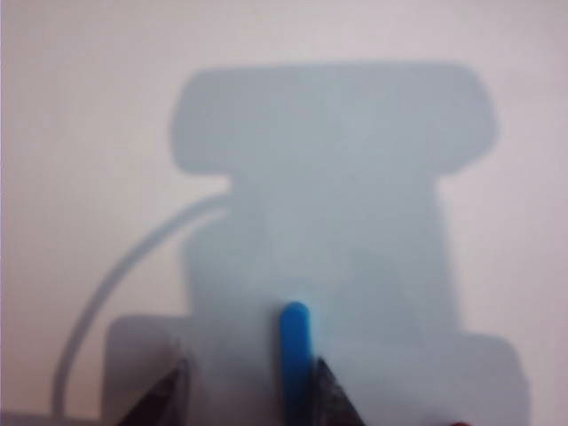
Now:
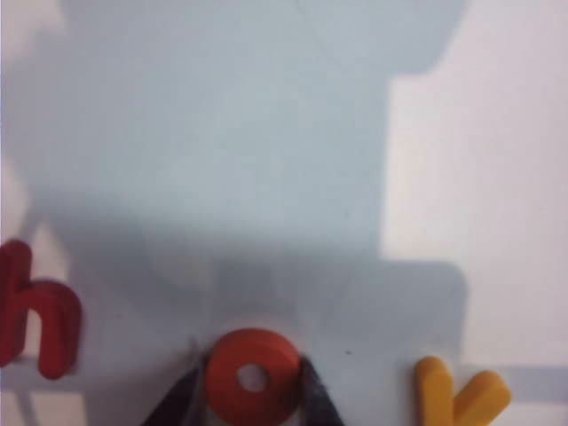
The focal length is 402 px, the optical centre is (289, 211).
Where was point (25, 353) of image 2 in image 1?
out of view
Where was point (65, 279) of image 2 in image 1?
out of view
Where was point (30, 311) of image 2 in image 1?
out of view
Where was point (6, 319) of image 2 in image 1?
out of view
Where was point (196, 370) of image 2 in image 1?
on the gripper
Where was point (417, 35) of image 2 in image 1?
out of view
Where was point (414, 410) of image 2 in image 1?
out of view
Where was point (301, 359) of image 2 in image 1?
on the gripper
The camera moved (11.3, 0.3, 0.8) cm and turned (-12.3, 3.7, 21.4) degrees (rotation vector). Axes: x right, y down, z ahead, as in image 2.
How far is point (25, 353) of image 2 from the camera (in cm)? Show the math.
Match in image 1: out of view, so can't triangulate
Depth by eye: about 10.3 cm
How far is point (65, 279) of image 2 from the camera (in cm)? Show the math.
Match in image 1: out of view, so can't triangulate
Depth by eye: about 9.8 cm
